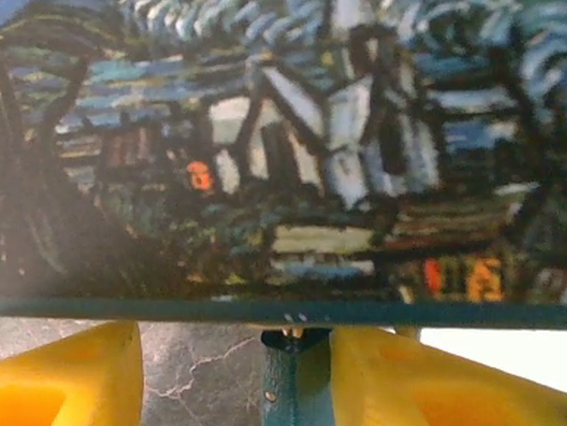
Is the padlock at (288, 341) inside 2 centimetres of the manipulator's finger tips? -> Yes
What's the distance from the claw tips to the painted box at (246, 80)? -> About 59 millimetres
